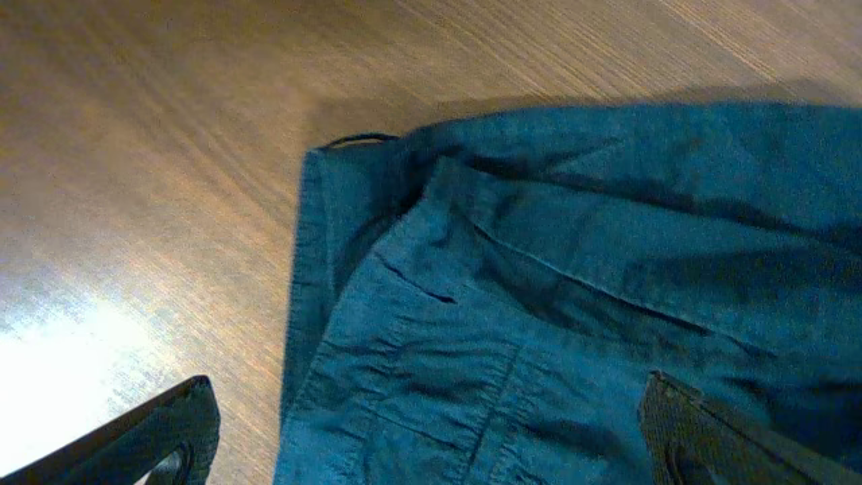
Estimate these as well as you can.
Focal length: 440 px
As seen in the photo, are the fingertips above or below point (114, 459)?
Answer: above
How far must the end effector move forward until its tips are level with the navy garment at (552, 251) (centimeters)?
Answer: 17.2 cm
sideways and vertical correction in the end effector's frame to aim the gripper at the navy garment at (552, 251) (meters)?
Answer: right by 0.076 m, then down by 0.052 m
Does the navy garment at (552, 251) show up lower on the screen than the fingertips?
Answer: no
